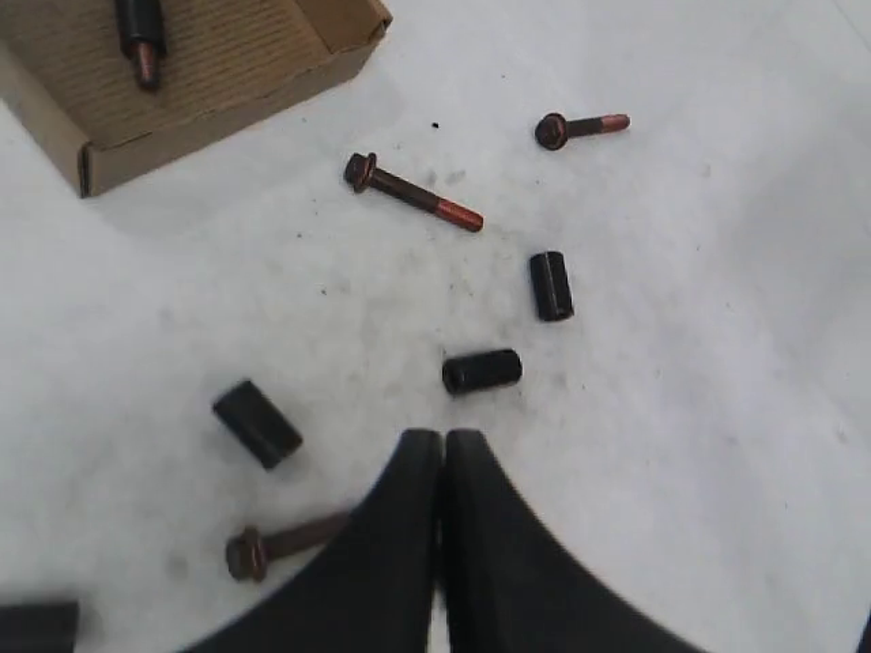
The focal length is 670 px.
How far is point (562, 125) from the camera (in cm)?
37.5
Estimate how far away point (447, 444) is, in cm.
10.8
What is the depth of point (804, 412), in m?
0.41
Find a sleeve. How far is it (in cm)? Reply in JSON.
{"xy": [483, 372], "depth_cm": 30.2}
